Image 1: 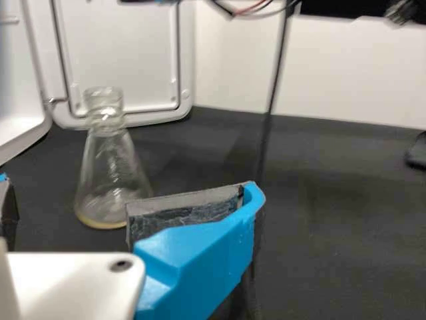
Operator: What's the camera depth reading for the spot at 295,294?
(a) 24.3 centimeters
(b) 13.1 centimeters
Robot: a
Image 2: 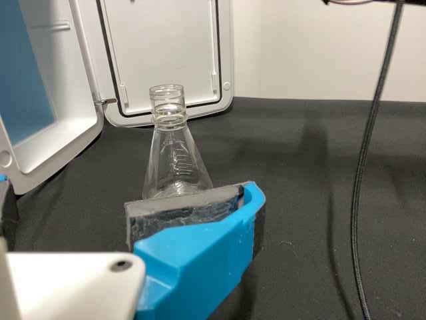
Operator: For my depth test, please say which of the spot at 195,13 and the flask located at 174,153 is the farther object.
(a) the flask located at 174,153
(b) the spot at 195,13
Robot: b
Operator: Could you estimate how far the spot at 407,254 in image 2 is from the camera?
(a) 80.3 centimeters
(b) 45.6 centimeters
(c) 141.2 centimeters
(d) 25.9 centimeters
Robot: d
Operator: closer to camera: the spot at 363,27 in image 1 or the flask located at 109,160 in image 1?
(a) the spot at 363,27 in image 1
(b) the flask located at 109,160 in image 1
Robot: b
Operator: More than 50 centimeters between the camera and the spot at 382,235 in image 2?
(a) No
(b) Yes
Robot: a
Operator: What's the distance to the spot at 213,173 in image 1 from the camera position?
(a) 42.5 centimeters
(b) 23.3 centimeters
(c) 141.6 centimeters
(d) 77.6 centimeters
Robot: a
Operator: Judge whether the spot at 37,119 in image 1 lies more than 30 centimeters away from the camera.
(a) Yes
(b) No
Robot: a
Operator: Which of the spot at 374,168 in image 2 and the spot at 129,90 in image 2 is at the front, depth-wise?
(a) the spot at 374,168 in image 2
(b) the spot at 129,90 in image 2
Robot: a
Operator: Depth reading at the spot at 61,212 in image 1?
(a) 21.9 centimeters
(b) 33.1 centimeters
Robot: b
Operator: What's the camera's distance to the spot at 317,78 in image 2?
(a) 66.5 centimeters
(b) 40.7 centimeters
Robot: a
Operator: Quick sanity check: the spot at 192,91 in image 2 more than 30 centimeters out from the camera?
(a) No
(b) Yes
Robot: b
